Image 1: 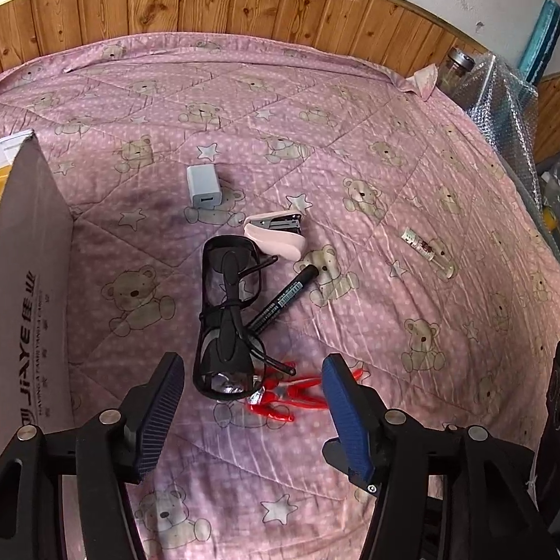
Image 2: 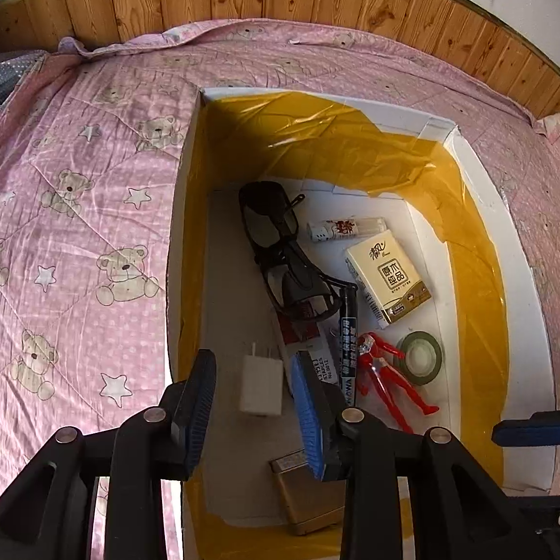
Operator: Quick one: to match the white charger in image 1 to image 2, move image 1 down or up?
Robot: Down
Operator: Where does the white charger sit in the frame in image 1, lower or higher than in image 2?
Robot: Higher
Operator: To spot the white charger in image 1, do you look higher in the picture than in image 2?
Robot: Yes
